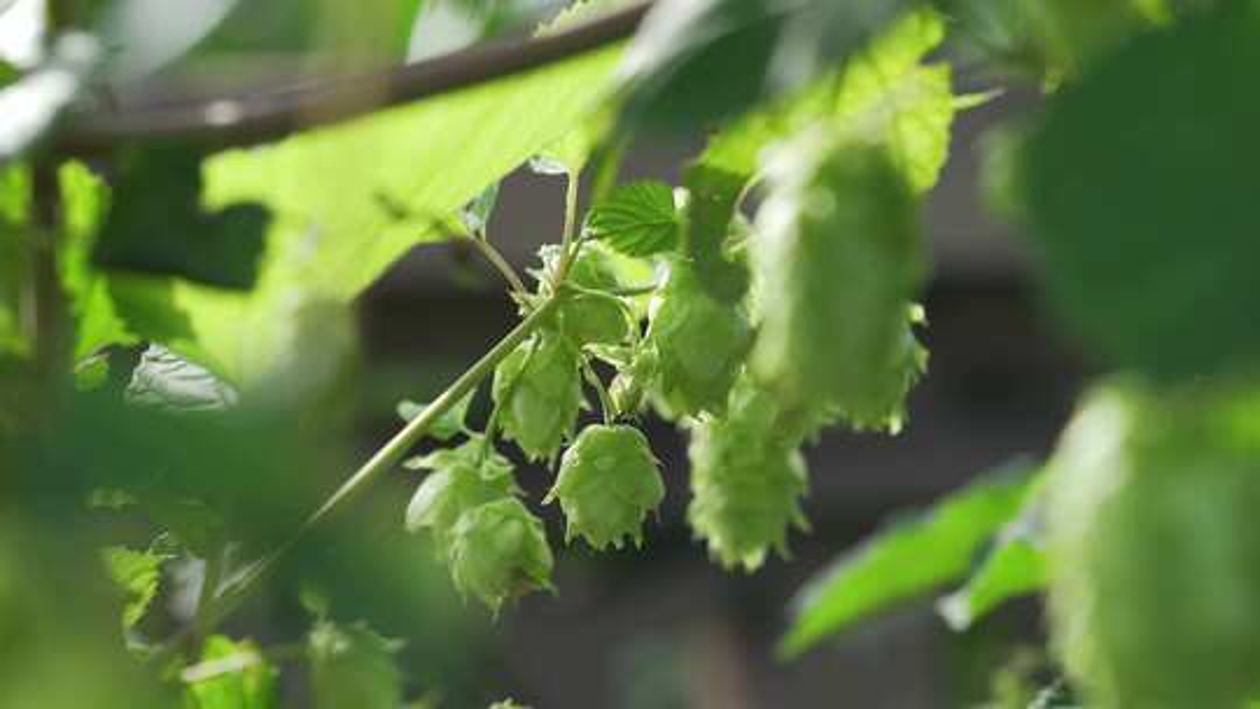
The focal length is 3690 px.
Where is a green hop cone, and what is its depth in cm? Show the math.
Position in the image: (838, 283)
Edges: (829, 138), (850, 423)
Apparent size = √((850 − 829)² + (423 − 138)²) = 286 px
Actual size ≈ 4.1 cm
Distance = focal length × actual size / apparent size = 3690 × 4.1 / 286 = 52.9 cm
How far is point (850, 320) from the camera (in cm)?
52.3
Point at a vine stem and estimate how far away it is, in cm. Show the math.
Position in the image: (379, 465)
Edges: (201, 623), (556, 302)
Apparent size = √((556 − 201)² + (623 − 302)²) = 479 px
Actual size ≈ 9.5 cm
Distance = focal length × actual size / apparent size = 3690 × 9.5 / 479 = 73.2 cm
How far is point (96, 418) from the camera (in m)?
0.54
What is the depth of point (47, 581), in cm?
51.2
